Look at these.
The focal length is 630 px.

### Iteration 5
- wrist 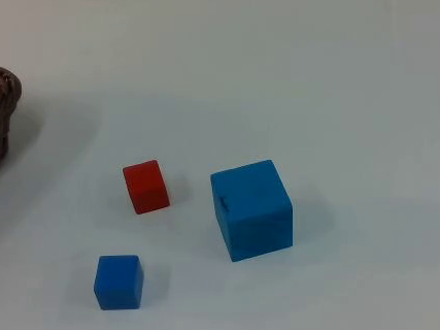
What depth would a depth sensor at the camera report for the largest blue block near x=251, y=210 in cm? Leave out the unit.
43.9

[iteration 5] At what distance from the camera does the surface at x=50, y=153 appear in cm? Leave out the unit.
57.3


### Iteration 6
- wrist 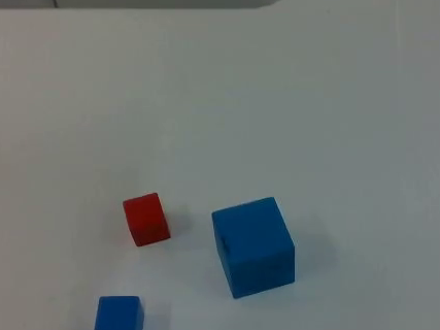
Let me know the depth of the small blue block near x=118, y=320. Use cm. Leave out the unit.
42.8

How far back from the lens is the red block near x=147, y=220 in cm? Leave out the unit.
48.8

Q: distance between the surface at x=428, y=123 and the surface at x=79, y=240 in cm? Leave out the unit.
32.5

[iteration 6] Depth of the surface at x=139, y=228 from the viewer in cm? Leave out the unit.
48.7

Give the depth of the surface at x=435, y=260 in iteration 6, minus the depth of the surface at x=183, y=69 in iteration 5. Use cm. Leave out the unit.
-17.3


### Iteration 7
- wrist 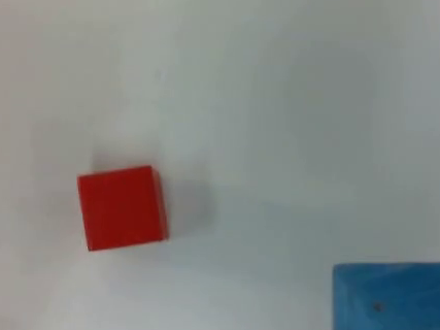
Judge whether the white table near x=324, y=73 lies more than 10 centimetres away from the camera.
Yes.

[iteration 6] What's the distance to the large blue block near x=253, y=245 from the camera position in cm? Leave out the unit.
43.5

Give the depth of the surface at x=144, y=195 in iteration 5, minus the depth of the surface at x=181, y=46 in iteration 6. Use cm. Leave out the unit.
-18.5


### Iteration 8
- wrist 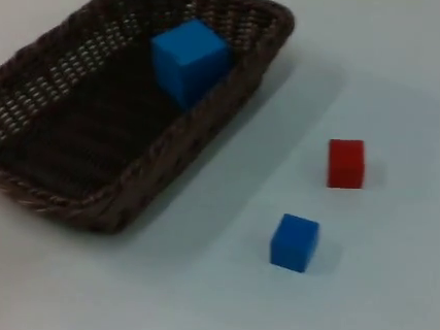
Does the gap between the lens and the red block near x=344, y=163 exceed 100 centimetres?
No.

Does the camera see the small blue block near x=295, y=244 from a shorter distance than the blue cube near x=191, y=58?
Yes.

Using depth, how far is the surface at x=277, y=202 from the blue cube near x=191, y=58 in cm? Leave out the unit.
14.4

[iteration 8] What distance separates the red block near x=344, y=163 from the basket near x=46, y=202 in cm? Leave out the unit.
22.8

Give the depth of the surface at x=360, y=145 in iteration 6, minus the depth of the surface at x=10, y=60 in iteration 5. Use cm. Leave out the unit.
-11.9

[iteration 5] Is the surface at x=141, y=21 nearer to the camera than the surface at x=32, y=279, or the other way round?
surface at x=32, y=279

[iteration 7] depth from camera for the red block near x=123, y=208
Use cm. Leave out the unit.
23.9

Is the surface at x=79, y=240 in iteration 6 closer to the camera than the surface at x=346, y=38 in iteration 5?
Yes.

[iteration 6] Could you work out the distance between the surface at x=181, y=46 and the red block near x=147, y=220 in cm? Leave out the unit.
25.8

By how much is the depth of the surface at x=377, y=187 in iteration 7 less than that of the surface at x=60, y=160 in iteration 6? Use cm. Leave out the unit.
31.1

